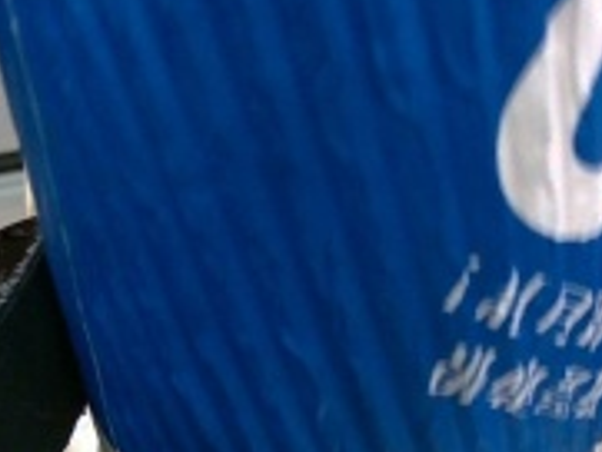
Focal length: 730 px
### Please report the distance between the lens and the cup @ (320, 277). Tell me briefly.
The camera is 5.9 cm from the cup @ (320, 277).

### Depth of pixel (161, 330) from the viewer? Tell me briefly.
Looks like 6.5 cm.

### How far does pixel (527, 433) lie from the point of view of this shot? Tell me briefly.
6.9 cm or so.

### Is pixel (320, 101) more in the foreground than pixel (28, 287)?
yes

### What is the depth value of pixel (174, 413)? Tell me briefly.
About 7.0 cm.

